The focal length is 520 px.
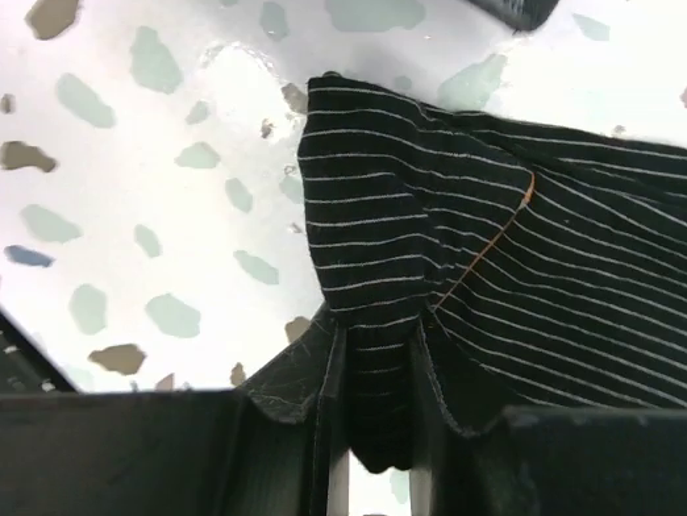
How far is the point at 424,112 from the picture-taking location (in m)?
0.142

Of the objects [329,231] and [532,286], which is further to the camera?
[532,286]

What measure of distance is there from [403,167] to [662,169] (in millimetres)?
75

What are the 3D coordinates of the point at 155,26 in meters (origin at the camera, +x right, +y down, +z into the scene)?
(-0.055, -0.068, 0.155)

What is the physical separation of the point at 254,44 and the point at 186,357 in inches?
4.16

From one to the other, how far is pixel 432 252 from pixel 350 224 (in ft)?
0.080

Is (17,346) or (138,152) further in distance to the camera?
(17,346)

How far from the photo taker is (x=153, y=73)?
15.9 centimetres

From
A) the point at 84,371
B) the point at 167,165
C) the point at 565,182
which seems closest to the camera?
the point at 565,182

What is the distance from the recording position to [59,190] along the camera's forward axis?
175mm

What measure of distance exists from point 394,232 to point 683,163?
0.086 meters

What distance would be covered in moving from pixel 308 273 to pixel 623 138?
0.336ft

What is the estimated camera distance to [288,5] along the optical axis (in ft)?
0.481

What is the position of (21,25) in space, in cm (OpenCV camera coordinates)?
(-9.8, -7.1, 16.2)

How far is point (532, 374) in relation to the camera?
0.152 metres

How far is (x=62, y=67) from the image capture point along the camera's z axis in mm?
163

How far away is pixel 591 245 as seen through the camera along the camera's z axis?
14.4cm

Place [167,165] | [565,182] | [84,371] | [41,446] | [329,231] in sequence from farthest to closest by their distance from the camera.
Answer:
1. [84,371]
2. [167,165]
3. [565,182]
4. [329,231]
5. [41,446]

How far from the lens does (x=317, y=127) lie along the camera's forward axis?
121mm

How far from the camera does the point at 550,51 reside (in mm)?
138

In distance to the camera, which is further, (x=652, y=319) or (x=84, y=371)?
(x=84, y=371)

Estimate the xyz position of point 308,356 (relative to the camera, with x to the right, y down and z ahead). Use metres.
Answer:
(-0.006, 0.018, 0.099)
